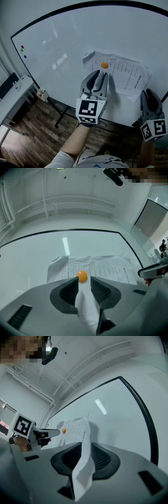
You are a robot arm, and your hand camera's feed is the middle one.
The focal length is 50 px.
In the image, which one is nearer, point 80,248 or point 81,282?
point 81,282

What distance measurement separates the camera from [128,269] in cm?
14.9

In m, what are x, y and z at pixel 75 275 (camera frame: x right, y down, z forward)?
(-0.024, 0.067, 0.130)

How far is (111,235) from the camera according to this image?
0.919 ft

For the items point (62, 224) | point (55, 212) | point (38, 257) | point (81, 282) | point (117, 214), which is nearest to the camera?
point (81, 282)

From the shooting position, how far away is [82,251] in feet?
0.601

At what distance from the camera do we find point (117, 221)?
2.360ft

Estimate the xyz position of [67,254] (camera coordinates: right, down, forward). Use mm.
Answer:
(-57, 9, 168)

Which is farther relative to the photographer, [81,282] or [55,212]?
[55,212]

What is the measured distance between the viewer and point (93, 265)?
155 millimetres

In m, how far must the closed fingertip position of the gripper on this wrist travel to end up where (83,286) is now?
0.040

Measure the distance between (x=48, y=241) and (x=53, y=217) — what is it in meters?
1.596

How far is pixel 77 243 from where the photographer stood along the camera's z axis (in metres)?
0.203

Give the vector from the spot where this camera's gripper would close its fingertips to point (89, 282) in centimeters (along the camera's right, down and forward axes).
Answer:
(0.6, 3.2, 1.4)

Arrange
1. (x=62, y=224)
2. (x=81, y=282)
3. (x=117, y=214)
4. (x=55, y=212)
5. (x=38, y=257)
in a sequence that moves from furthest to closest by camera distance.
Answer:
(x=117, y=214) > (x=55, y=212) > (x=62, y=224) > (x=38, y=257) > (x=81, y=282)

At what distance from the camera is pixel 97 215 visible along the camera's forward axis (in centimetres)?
165.9

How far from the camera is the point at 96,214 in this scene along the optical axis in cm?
162.6

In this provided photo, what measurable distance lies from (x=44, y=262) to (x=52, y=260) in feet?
0.101

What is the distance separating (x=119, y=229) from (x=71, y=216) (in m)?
1.380

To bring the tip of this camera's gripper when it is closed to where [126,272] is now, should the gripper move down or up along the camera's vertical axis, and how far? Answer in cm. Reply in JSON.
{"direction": "down", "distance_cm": 2.3}

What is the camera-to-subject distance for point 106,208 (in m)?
1.344

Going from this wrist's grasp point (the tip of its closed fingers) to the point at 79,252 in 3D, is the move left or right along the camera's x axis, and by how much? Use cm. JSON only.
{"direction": "left", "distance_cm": 2.6}

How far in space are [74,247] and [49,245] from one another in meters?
0.108

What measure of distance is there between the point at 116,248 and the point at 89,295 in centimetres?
23.0

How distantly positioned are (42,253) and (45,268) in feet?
0.211

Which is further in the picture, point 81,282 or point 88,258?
point 88,258

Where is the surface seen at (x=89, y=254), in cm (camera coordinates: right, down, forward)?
(2.1, 0.9, 17.9)
